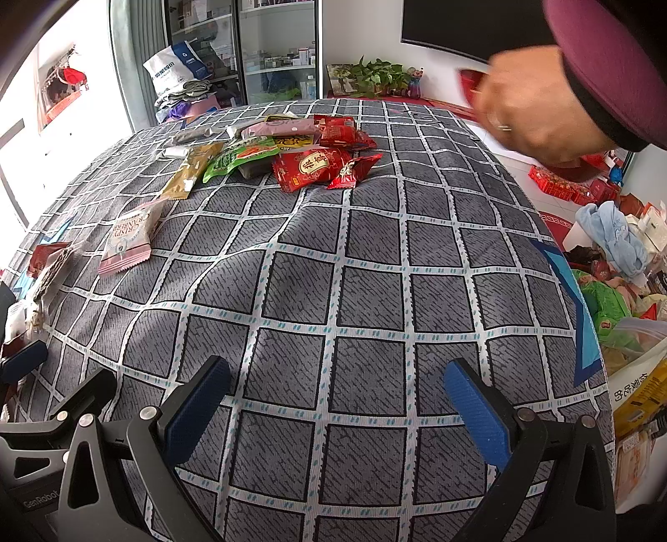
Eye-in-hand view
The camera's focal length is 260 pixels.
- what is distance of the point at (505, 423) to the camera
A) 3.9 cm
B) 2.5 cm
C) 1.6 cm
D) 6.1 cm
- D
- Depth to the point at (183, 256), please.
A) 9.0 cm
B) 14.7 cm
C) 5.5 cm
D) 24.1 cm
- B
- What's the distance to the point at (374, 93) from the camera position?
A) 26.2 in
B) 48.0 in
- B
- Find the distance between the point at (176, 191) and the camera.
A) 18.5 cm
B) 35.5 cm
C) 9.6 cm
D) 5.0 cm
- A
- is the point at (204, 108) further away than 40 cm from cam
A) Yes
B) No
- A
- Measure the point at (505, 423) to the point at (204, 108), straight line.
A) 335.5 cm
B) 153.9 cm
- B
